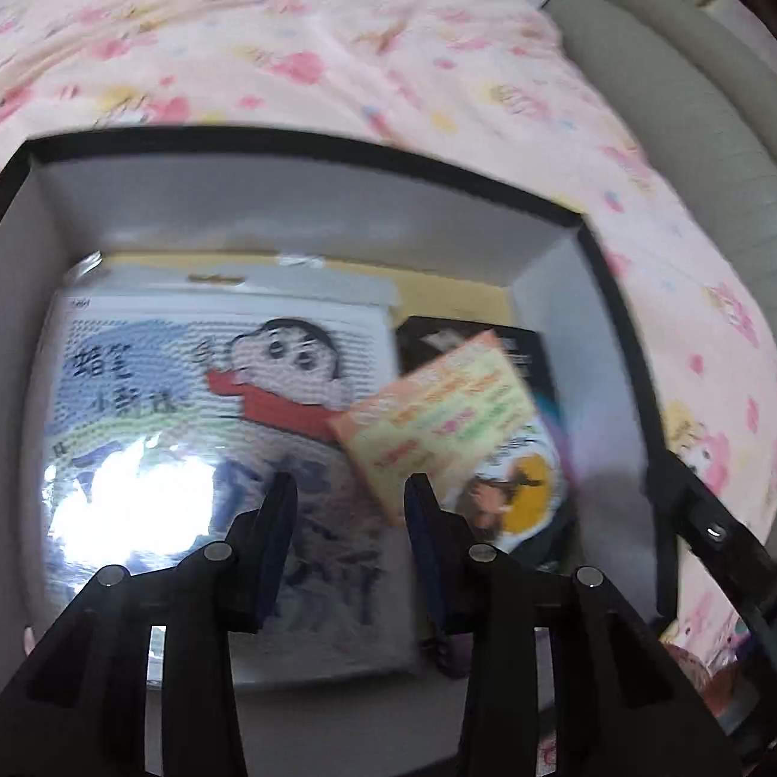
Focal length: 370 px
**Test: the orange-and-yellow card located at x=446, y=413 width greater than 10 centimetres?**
no

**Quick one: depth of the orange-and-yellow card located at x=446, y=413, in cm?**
I'd say 16.5 centimetres.

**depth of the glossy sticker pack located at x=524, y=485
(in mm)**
It's roughly 166 millimetres from the lens.

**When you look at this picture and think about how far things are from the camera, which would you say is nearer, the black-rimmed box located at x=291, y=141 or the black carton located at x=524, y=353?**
The black-rimmed box, I think.

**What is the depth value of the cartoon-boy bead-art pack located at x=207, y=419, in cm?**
The depth is 13.5 centimetres.

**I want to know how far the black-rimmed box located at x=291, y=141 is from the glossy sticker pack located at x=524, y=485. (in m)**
Estimated: 0.190 metres.

